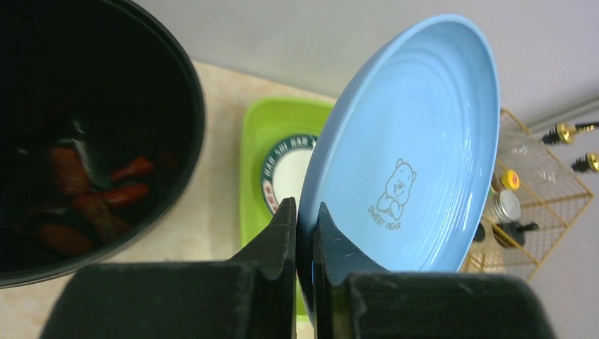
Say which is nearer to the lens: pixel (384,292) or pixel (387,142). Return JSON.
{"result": "pixel (384,292)"}
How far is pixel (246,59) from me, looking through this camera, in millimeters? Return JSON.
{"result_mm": 574}
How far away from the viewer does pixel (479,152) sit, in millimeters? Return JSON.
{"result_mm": 232}
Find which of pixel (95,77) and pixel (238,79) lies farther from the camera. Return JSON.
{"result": "pixel (238,79)"}
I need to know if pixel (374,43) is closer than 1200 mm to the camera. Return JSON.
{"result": true}
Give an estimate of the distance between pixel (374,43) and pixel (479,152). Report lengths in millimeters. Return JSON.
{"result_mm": 372}
